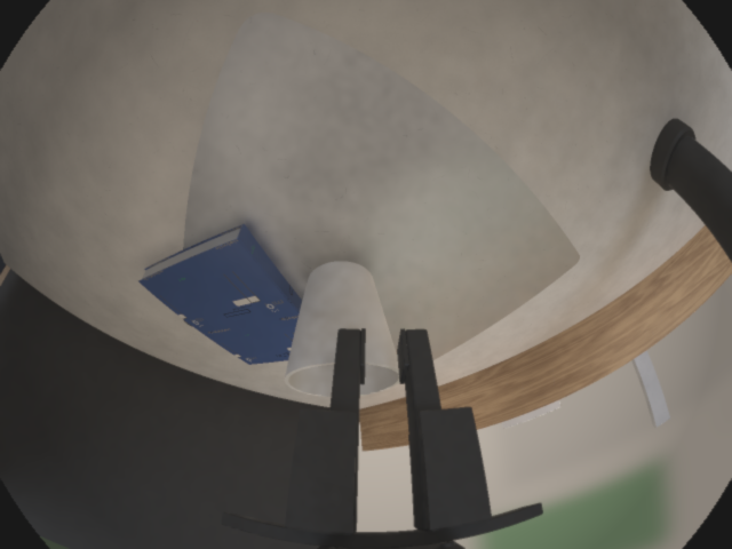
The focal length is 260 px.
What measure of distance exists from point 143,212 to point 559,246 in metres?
0.415

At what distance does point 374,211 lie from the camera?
190 mm

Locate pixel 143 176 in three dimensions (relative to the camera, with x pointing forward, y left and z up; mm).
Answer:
(139, 171, 75)

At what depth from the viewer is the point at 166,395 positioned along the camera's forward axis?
0.414 meters

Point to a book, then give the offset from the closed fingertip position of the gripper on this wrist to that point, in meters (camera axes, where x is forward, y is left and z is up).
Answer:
(230, 295), offset (0.080, 0.138, 0.017)

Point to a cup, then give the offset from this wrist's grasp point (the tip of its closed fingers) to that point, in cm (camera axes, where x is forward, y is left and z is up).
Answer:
(329, 311), offset (4.1, 3.5, 1.0)

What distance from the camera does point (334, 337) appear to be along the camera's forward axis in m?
0.167

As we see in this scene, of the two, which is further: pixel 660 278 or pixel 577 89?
pixel 660 278

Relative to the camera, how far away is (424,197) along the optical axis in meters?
0.183

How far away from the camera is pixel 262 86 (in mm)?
112

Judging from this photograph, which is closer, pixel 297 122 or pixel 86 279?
pixel 297 122

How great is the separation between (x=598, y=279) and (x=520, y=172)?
30.3 cm

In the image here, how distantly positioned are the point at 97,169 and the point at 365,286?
25.9 centimetres

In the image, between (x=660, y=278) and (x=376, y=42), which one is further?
(x=660, y=278)

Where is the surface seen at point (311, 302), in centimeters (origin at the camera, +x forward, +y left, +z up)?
(19.9, 4.2, -2.2)

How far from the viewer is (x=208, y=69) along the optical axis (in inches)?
3.84

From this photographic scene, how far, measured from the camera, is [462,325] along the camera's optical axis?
1.128 ft

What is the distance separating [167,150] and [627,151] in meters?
0.393

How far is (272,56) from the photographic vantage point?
0.100 metres
